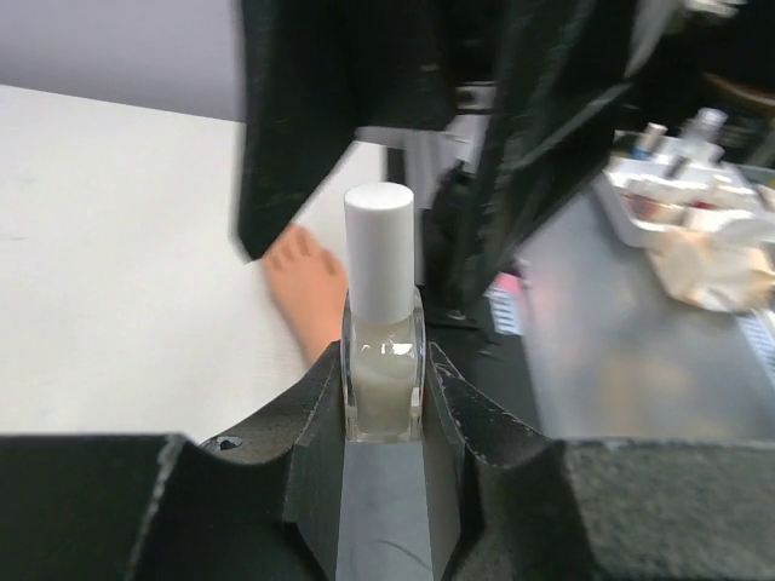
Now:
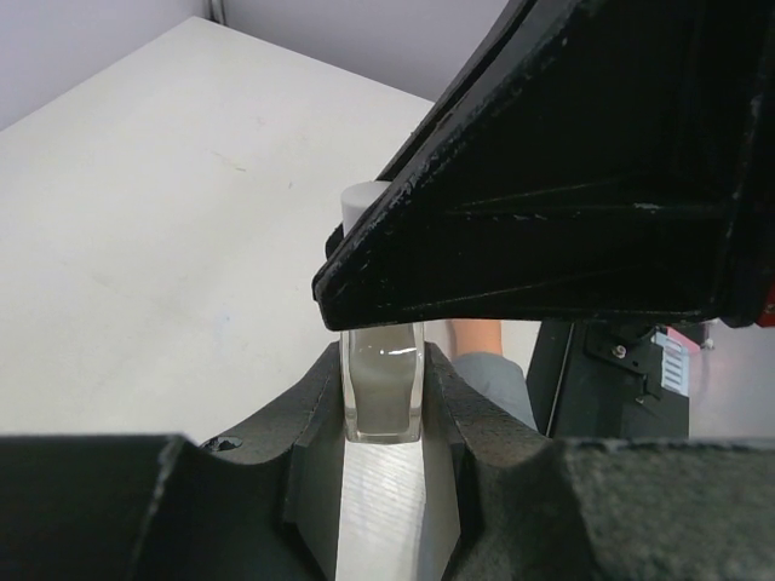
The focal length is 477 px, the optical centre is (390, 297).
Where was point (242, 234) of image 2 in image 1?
[41, 310]
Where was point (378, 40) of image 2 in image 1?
[145, 67]
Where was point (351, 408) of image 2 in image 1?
moved
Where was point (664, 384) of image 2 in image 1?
[498, 330]
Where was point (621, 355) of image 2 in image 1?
[460, 317]
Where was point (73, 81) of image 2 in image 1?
out of view
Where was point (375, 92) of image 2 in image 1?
[158, 122]
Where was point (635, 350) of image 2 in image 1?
[469, 309]
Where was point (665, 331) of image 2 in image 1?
[490, 283]
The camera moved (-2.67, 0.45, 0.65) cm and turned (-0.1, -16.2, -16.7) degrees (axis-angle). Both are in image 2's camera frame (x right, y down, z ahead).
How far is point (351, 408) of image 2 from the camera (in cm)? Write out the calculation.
Same point in image 1: it moved, so can't triangulate
Depth by eye ~ 11.8 cm
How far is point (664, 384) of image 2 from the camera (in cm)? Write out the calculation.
Same point in image 1: (498, 330)
Lens distortion: small
Corrected for the turn = (498, 330) rotated by (0.1, 16.2, 16.7) degrees = (635, 387)
Disparity in x = 635 - 664 = -29 px
Pixels from centre = 635 - 390 = 245 px
Depth = (focal length * move right - pixels from centre * move ahead) / disparity = (477 * (-2.67) - 245 * 0.65) / (-29) = (-1273.59 - 159.25) / (-29) = -1432.84 / (-29) = 49.4 cm
